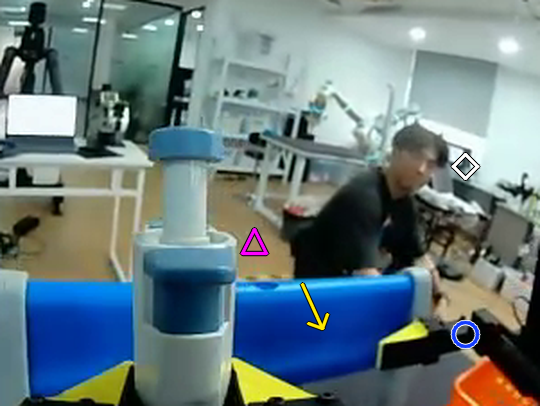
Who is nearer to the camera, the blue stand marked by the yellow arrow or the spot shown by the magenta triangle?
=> The blue stand marked by the yellow arrow
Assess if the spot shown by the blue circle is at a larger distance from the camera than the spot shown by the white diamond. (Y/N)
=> N
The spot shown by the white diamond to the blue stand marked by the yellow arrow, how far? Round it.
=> 5.6 m
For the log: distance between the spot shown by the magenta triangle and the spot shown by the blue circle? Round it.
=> 2.8 m
